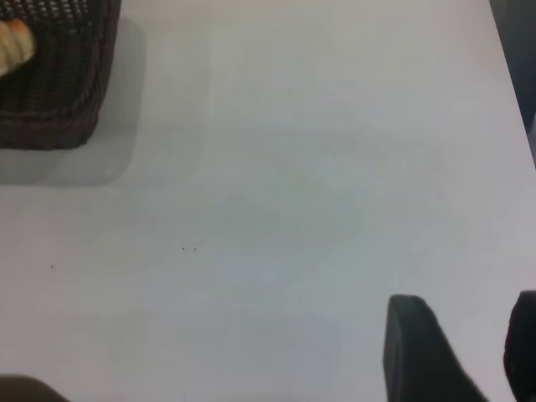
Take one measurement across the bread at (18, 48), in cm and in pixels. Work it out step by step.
Actual size ≈ 4.2 cm
Endpoints: (18, 18), (18, 67)
Apparent size = 67 - 18 = 49 px
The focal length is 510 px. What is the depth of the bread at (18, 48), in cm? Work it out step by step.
Depth = focal length * actual size / apparent size = 510 * 4.2 / 49 = 43.7 cm
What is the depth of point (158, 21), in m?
0.55
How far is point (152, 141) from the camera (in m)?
0.48
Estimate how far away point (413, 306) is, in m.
0.12
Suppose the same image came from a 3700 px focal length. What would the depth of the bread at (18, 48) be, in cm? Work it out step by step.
Depth = focal length * actual size / apparent size = 3700 * 4.2 / 49 = 317.1 cm
